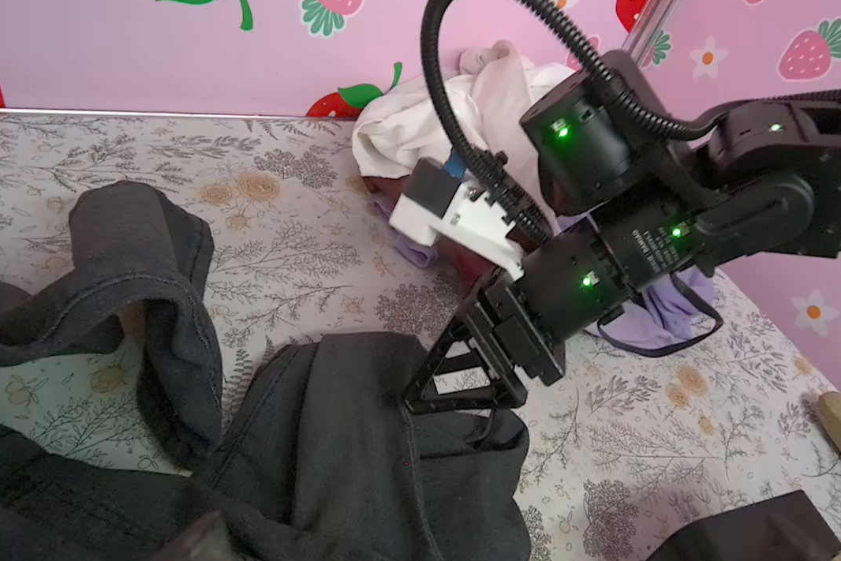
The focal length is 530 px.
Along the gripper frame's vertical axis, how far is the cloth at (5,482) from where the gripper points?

Move the gripper 141 mm down.

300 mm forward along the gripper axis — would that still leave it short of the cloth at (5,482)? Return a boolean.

false

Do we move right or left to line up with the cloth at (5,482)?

From what I can see, left.

